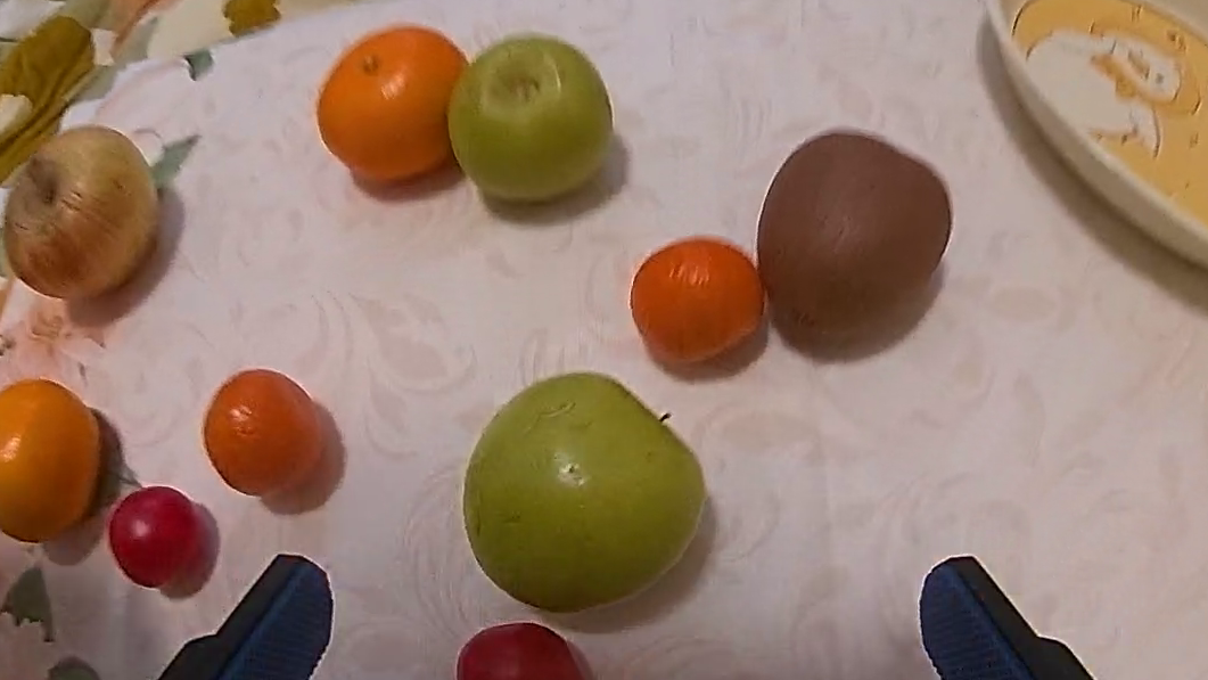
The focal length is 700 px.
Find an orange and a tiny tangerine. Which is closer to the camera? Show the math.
Orange: at (392, 116), depth ≈ 21.0 cm
Tiny tangerine: at (696, 298), depth ≈ 17.6 cm
Comparison: 17.6 < 21.0
Closer: tiny tangerine
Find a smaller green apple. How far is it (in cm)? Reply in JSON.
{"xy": [527, 116], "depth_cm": 19.4}
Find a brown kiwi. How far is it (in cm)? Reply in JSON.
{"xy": [851, 238], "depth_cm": 17.1}
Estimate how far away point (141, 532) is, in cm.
17.1
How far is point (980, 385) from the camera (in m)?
0.19
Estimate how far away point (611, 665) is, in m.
0.17
